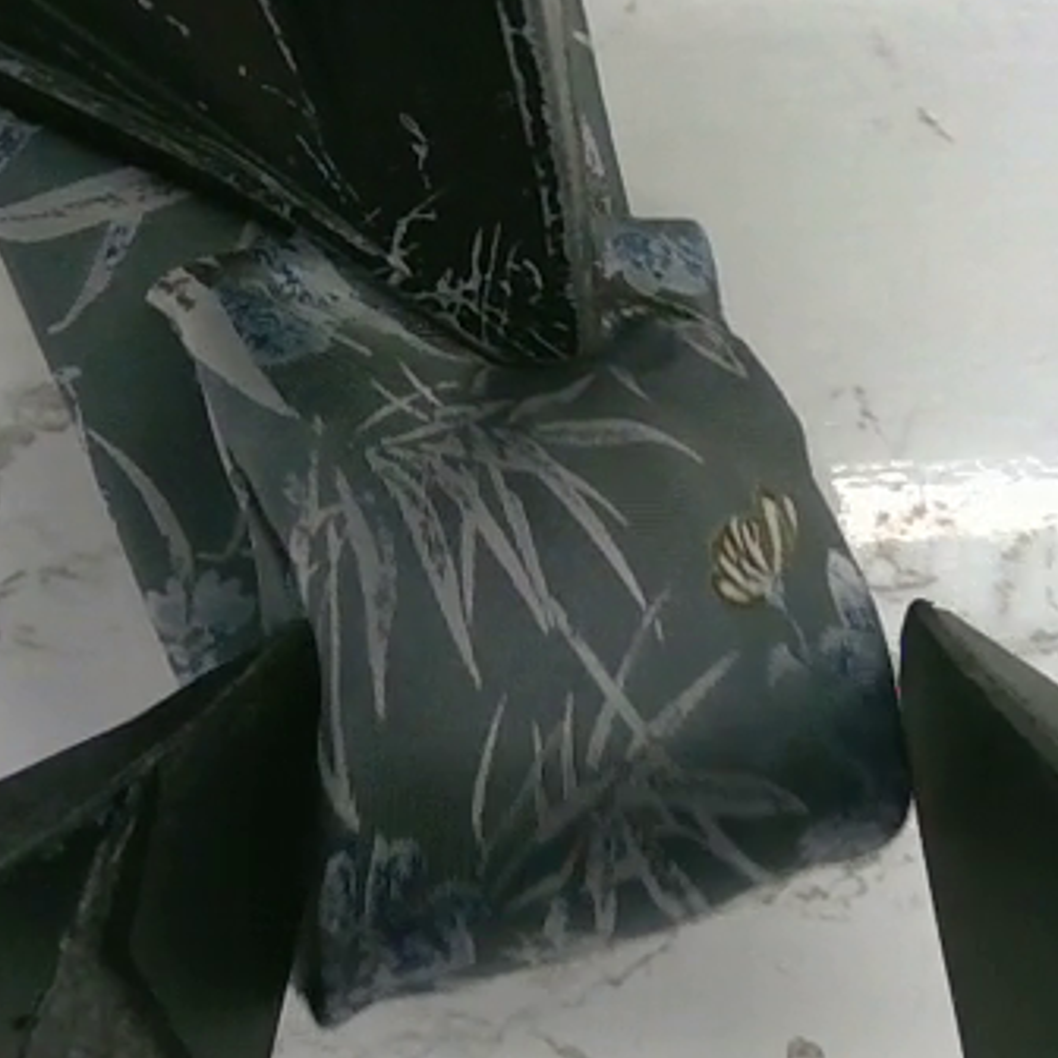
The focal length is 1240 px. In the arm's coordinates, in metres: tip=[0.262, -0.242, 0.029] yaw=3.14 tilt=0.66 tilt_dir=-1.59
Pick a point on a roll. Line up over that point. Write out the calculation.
Roll: at (552, 584)
Spot straight below the gripper: (615, 644)
Offset right in the picture ≈ -0.006 m
Offset up in the picture ≈ 0.014 m
Picture right, in the arm's axes = (cos(yaw), sin(yaw)) = (cos(3.14), sin(3.14)) = (-1.000, 0.002)
Picture up, in the arm's axes = (-sin(yaw), cos(yaw)) = (-0.002, -1.000)
Move = offset right * picture right + offset up * picture up = -0.006 * (-1.000, 0.002) + 0.014 * (-0.002, -1.000) = (0.006, -0.014) m
Target = tip + move = (0.262, -0.242) + (0.006, -0.014) = (0.268, -0.256) m
Length of the move = sqrt(0.006^2 + (-0.014)^2) = 0.015 m
Lined up to begin with (within 0.02 m)? 0.015 < 0.02, so yes
